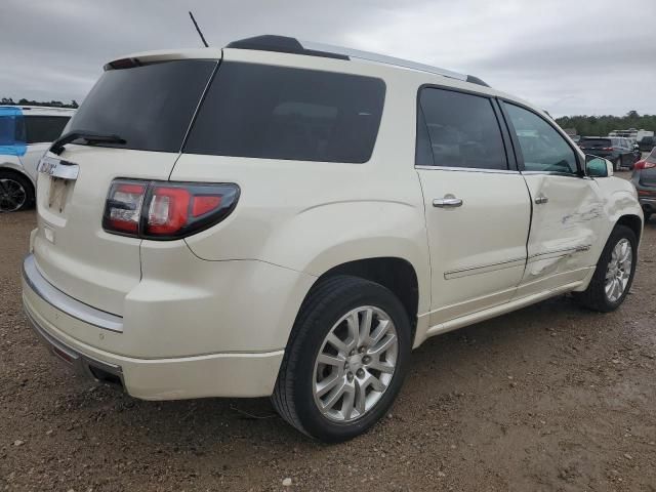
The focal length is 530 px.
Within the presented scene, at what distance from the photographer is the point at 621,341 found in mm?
3998

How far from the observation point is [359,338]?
2.48 m

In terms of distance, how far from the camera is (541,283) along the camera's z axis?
3674 mm

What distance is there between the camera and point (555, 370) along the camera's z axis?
3482 millimetres

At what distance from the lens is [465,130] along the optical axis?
3107 millimetres

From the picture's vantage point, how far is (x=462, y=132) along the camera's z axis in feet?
10.1

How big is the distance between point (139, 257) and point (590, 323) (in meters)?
3.78

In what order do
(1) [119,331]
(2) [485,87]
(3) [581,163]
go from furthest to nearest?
(3) [581,163], (2) [485,87], (1) [119,331]

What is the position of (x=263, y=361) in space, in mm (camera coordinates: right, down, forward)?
(-257, 463, 2135)

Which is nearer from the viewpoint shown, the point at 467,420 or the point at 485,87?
the point at 467,420

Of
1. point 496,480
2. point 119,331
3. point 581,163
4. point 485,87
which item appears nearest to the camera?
point 119,331

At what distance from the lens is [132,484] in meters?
2.25

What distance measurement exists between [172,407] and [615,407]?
2.47 meters

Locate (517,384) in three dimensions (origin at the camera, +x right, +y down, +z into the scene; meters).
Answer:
(1.16, 0.85, 3.26)

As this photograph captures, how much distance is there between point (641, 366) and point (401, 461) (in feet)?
6.85

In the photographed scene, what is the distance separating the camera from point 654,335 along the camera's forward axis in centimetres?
412

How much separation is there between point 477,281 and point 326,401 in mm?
1176

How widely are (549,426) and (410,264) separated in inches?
45.3

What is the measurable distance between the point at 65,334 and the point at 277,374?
0.91 meters

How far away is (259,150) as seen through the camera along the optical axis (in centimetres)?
215

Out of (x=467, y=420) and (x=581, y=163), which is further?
(x=581, y=163)

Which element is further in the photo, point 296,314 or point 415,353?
point 415,353

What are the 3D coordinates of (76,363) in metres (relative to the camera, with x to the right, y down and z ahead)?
(-1.03, 0.48, 2.19)
